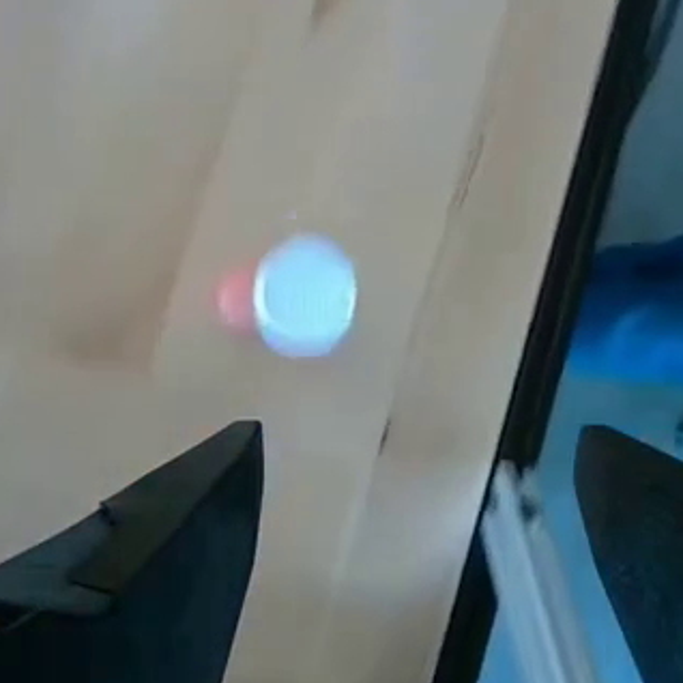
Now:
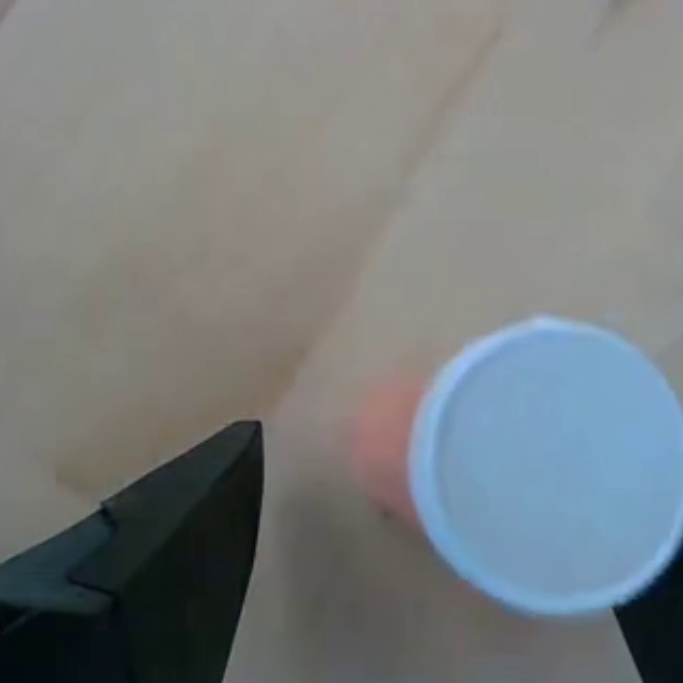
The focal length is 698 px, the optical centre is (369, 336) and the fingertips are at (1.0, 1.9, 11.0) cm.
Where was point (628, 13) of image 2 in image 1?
[329, 11]
